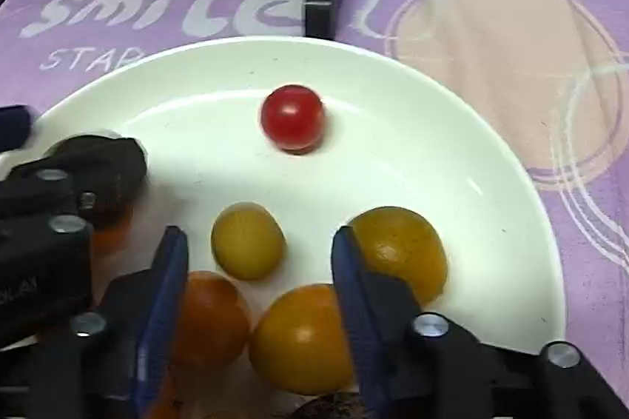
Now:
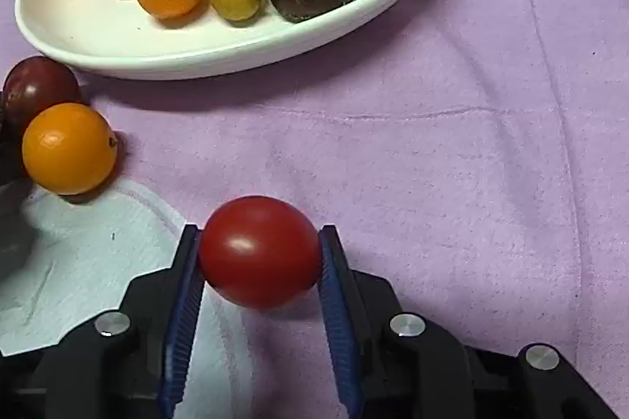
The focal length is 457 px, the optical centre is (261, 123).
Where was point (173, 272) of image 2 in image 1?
on the gripper
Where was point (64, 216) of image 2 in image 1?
out of view
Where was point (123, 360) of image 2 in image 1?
on the gripper
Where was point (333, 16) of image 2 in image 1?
out of view
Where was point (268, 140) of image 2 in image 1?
out of view
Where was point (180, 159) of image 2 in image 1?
out of view
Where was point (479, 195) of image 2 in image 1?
out of view
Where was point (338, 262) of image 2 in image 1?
on the gripper
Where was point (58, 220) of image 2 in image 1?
out of view
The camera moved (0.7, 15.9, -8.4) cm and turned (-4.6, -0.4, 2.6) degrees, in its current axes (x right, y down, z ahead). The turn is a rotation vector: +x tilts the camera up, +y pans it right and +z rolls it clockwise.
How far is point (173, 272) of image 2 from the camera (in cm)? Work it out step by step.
Same point in image 1: it moves with the camera, so can't triangulate
Depth by eye ≈ 9.5 cm
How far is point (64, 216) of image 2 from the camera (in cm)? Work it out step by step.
Same point in image 1: out of view, so can't triangulate
Depth by eye ≈ 17.8 cm
